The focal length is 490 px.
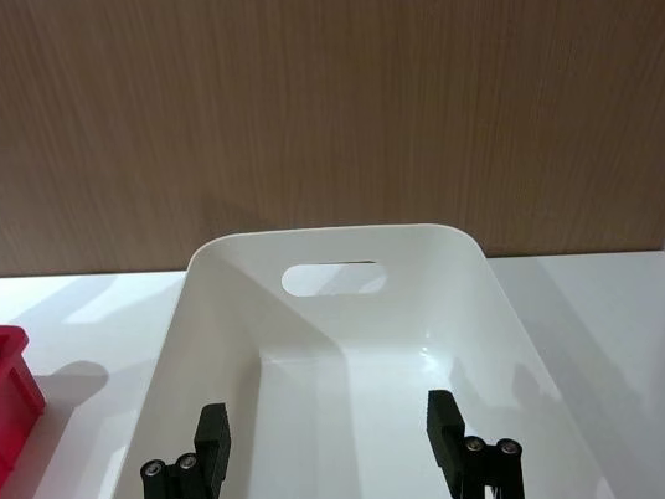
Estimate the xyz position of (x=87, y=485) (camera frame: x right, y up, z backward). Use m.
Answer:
(-0.164, -0.159, -0.317)

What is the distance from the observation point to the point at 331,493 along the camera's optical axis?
0.31 m

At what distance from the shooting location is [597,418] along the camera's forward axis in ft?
1.15

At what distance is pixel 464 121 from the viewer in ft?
1.40

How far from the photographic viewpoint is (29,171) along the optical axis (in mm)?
451

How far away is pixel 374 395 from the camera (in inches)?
14.46

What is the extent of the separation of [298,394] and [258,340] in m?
0.05

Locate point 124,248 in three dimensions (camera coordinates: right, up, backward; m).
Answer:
(-0.217, 0.001, -0.503)

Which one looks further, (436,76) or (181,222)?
(181,222)

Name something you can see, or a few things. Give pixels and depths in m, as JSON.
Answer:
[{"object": "white box", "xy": [468, 260], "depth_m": 0.333}]

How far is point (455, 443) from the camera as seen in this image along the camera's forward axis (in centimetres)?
14.5

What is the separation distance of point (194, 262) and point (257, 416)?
125 millimetres

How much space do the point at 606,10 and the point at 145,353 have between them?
1.515 feet

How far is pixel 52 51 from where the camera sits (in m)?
0.39

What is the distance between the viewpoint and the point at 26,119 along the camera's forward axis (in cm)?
42.3

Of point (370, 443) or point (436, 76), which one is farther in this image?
point (436, 76)
